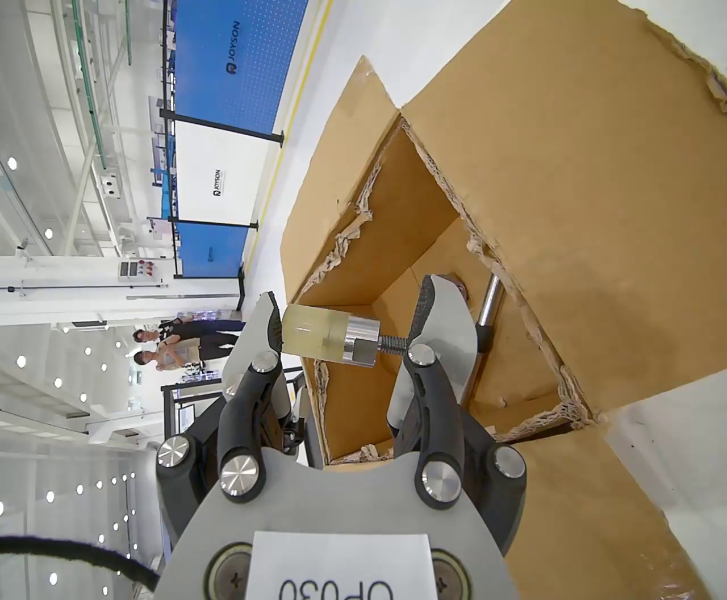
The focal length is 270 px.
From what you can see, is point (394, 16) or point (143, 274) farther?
point (143, 274)

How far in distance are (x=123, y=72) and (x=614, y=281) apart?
4231mm

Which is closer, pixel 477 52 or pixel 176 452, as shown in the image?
pixel 176 452

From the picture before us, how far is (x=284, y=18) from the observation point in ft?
6.810

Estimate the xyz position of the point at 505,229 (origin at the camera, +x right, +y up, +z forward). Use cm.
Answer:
(8.4, 3.0, 14.1)

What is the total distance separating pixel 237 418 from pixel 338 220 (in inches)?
9.69

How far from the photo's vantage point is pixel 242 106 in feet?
8.479

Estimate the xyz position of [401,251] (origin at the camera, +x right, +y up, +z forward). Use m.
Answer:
(0.071, 0.046, 0.370)

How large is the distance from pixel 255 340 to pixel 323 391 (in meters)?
0.290

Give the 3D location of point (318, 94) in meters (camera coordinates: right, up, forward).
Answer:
(-0.243, 1.574, 2.177)

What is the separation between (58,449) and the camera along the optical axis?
12.324 ft

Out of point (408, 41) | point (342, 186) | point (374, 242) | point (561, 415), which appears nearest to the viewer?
point (561, 415)

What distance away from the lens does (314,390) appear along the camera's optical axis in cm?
36.6

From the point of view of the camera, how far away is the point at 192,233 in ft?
12.057

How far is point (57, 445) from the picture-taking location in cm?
377.8

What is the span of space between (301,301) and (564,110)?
0.365 meters

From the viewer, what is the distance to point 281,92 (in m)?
2.580

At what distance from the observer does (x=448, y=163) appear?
0.557 feet

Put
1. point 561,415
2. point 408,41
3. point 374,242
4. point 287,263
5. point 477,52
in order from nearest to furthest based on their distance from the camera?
point 561,415 → point 477,52 → point 374,242 → point 287,263 → point 408,41

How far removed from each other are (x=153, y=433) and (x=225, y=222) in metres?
4.800

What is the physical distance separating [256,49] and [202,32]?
42.4cm

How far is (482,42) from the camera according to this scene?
16.0 cm
